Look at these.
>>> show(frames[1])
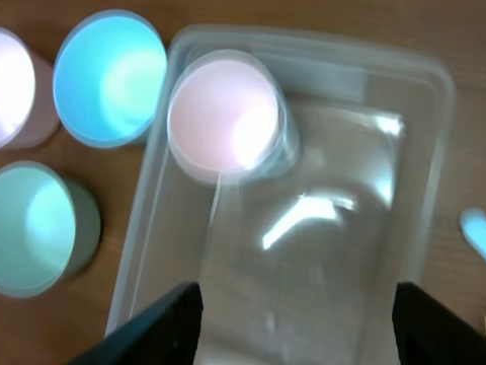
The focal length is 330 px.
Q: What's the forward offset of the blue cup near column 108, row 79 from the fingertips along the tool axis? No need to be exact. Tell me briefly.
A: It's 0.28 m.
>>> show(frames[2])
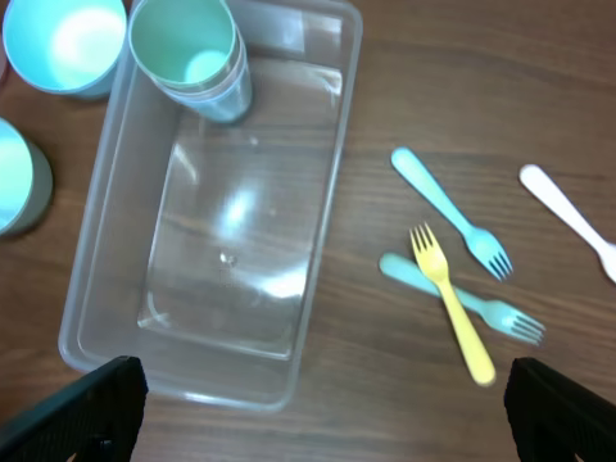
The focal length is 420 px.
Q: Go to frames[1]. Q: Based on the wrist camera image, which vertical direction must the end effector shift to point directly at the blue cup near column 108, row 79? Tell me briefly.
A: Needs to go up.
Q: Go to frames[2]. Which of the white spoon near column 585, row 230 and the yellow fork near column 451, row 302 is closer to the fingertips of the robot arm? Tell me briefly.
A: The yellow fork is nearer.
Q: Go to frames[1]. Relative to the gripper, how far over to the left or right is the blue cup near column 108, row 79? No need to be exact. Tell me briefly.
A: Probably 0.19 m to the left.
